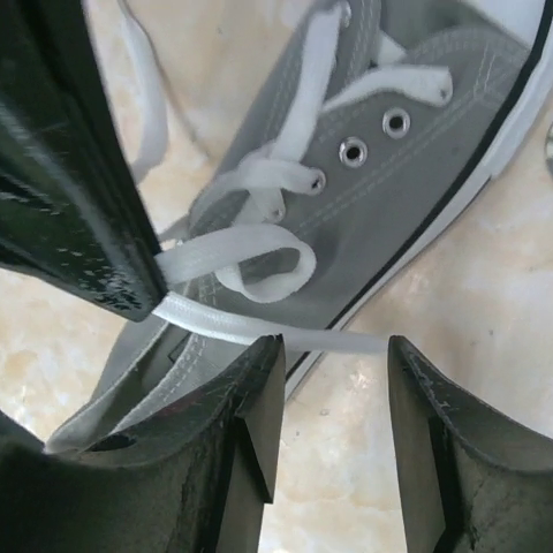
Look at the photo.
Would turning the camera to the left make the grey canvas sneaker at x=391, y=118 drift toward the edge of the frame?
Yes
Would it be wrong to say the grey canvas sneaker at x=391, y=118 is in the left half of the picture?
Yes
